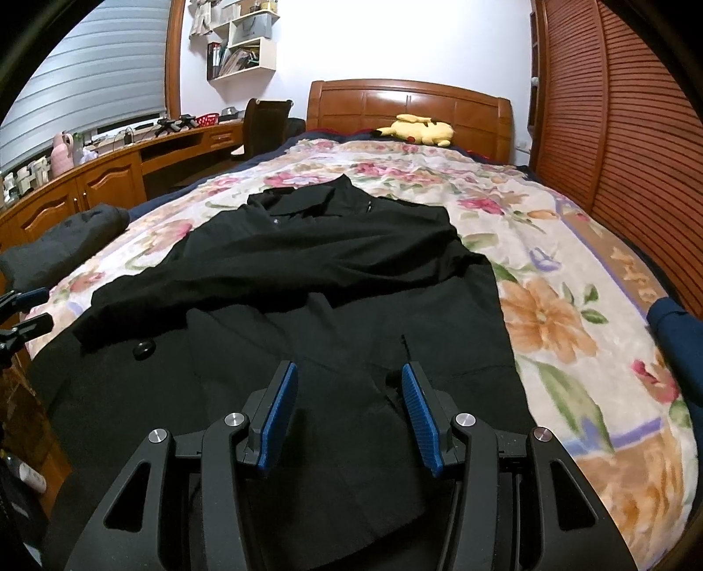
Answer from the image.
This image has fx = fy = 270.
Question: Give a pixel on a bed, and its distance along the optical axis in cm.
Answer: (x=571, y=272), 35.4 cm

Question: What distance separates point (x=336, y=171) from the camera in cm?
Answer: Around 88.9 cm.

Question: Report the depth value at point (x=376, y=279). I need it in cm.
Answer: Around 26.8 cm.

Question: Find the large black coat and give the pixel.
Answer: (x=334, y=281)

